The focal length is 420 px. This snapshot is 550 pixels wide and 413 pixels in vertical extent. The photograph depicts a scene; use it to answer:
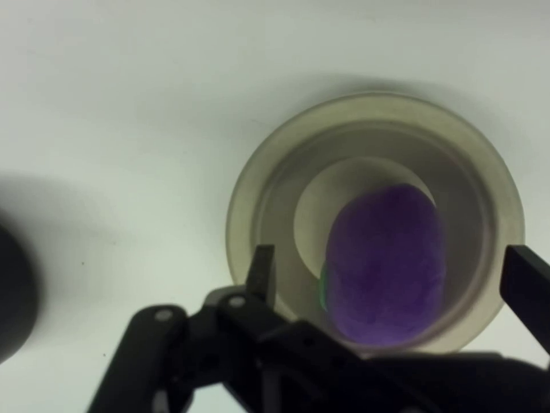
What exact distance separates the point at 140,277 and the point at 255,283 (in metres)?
0.17

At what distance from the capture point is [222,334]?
0.11 m

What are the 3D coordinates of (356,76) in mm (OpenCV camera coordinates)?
(47, -75, 241)

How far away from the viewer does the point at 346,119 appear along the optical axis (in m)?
0.21

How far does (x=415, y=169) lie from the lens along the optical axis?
23.9 centimetres

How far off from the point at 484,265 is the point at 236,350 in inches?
6.38

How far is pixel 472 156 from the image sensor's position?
8.16 inches

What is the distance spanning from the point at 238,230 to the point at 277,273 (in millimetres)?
39

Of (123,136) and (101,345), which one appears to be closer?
(123,136)

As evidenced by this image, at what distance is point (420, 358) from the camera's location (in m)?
0.09

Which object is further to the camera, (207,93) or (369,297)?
(207,93)

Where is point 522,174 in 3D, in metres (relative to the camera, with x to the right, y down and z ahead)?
(0.147, -0.019, 0.241)

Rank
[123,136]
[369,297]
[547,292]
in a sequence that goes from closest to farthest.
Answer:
[547,292], [369,297], [123,136]

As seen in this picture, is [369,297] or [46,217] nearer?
[369,297]

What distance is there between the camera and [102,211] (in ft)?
0.90

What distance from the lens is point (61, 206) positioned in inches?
10.92

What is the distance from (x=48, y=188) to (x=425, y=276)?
9.17 inches

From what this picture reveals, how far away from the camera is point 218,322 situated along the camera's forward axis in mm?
113

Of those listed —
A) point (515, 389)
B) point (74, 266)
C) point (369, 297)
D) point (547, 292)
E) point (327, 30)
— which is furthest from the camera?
point (74, 266)

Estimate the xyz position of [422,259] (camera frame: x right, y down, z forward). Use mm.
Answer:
(70, 25, 195)

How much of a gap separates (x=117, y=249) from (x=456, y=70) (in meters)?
0.23

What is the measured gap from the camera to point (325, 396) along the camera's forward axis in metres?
0.08

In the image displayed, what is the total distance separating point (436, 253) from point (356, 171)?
7.4 centimetres
